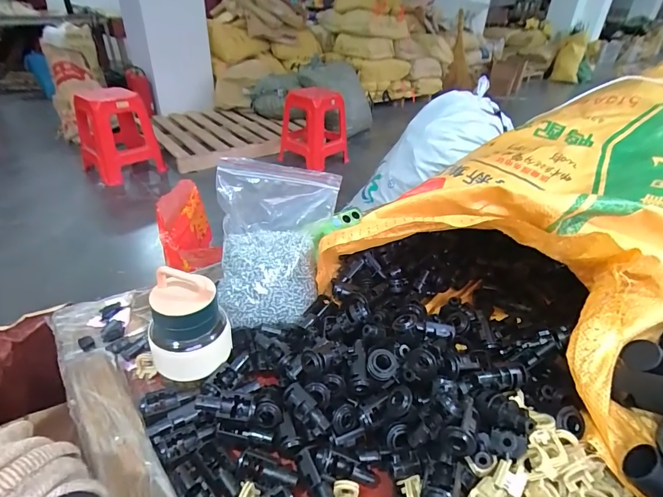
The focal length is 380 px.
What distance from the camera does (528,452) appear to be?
0.30 m

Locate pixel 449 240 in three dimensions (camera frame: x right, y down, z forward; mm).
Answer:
(205, -14, 662)

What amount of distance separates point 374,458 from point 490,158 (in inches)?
19.28

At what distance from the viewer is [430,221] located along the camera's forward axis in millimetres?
402

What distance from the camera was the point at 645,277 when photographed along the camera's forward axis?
0.36 meters

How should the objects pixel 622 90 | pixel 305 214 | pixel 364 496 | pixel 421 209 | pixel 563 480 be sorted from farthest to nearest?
pixel 622 90, pixel 305 214, pixel 421 209, pixel 364 496, pixel 563 480

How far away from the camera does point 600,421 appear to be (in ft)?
1.02

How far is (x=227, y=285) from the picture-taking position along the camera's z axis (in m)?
0.45

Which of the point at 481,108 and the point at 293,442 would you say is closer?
the point at 293,442

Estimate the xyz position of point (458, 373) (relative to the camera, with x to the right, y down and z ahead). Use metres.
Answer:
(0.122, 0.120, 0.363)

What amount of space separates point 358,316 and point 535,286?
0.30 m

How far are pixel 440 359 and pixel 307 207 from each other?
25.4 centimetres

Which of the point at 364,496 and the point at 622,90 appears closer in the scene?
the point at 364,496

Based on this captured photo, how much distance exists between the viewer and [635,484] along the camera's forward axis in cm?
28.5

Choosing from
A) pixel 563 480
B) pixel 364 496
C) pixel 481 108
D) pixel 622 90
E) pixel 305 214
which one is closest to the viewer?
pixel 563 480

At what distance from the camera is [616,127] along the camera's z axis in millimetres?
604

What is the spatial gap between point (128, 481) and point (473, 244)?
57.4 cm

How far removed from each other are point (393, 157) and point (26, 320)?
0.96 m

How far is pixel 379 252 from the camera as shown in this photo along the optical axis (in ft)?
1.80

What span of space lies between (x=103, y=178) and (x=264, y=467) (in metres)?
2.58

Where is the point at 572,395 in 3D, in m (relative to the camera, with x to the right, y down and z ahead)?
(0.221, 0.134, 0.349)

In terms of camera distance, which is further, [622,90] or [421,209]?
[622,90]

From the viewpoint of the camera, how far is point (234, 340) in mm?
442
